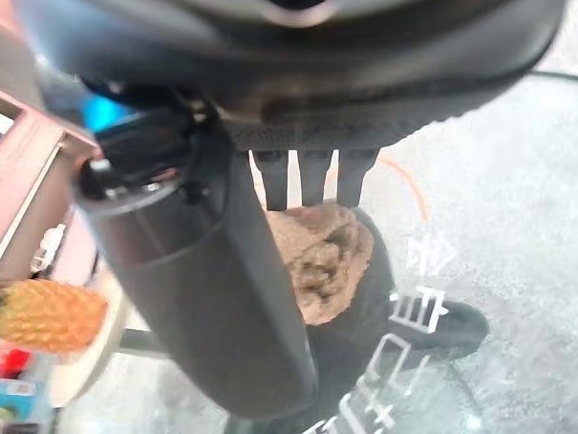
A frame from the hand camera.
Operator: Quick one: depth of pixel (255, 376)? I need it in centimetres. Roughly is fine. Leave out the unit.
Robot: 8
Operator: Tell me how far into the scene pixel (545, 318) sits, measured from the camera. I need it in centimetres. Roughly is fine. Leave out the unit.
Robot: 36
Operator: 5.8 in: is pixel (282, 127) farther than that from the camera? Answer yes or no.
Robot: No
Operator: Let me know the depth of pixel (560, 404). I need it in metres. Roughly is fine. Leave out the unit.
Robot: 0.32
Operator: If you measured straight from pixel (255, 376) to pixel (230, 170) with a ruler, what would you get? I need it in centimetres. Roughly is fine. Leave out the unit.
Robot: 6
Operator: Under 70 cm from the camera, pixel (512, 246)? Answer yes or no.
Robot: Yes
